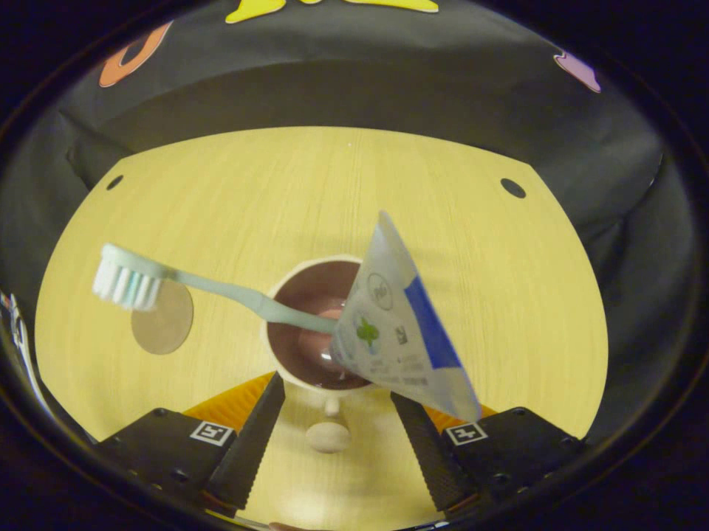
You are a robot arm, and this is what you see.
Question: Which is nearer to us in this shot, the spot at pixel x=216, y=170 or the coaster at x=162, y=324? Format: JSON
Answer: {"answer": "coaster at x=162, y=324"}

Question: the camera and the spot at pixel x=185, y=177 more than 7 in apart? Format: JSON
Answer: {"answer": true}

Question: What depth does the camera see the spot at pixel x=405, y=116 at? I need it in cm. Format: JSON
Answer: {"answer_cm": 34.6}

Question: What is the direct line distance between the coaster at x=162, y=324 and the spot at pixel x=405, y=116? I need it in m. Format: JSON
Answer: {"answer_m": 0.510}

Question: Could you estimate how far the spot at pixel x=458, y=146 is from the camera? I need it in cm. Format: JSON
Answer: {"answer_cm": 37.1}

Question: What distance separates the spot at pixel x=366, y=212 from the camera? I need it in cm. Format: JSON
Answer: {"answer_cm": 26.6}

